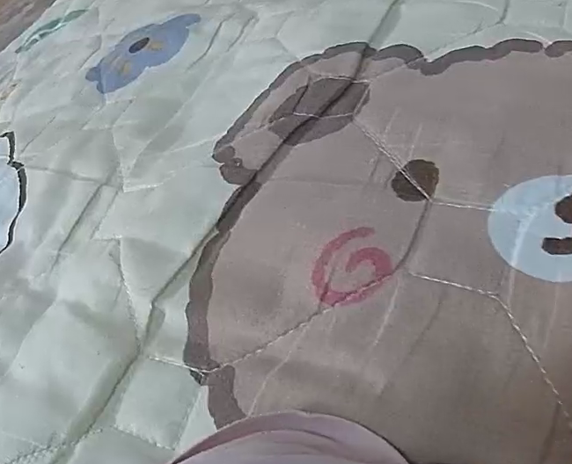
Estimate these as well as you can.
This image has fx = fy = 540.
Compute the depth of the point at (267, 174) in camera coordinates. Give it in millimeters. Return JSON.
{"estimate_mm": 193}

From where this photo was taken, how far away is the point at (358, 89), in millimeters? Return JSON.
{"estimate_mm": 208}

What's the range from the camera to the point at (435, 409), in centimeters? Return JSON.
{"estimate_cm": 11.6}

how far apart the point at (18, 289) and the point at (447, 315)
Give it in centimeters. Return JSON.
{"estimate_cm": 18.0}

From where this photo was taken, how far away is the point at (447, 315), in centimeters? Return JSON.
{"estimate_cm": 13.0}

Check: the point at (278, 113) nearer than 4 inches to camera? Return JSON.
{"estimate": false}

